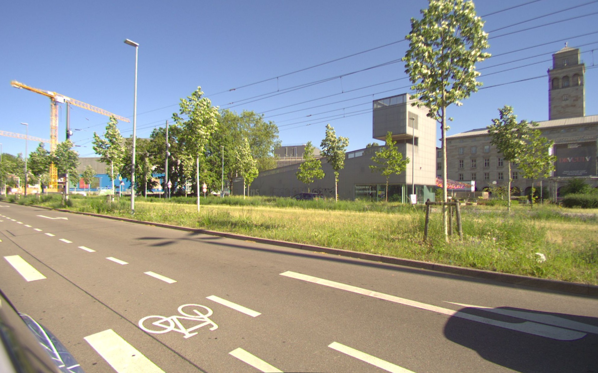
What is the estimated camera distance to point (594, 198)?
114ft

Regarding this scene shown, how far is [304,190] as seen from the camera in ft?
163

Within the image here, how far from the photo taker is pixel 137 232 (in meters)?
10.9

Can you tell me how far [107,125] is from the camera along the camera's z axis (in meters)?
20.1

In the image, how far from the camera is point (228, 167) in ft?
213

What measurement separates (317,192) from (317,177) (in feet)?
24.3

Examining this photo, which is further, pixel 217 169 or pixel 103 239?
pixel 217 169

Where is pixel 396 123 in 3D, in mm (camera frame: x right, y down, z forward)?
(12759, -7480, 38730)

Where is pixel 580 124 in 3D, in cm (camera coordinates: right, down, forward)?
(7329, -1511, 7955)

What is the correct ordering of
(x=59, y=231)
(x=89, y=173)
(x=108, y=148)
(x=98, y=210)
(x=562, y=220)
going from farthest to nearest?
1. (x=89, y=173)
2. (x=108, y=148)
3. (x=98, y=210)
4. (x=562, y=220)
5. (x=59, y=231)

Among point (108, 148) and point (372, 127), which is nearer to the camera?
point (108, 148)

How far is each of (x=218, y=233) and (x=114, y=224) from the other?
6.98 m

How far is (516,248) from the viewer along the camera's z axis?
6404 millimetres

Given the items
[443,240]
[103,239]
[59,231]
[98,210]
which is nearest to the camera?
[443,240]

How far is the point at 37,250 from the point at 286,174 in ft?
148

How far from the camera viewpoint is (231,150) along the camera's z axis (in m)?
64.9

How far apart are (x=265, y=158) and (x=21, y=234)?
65.8 metres

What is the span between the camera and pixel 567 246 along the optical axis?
6.60m

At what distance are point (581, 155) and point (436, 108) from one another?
150 feet

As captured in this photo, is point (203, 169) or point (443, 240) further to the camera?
point (203, 169)

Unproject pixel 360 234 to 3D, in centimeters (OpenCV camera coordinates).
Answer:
(177, 128, 832)

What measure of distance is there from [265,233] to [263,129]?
71.2 meters

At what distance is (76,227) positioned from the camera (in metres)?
12.6
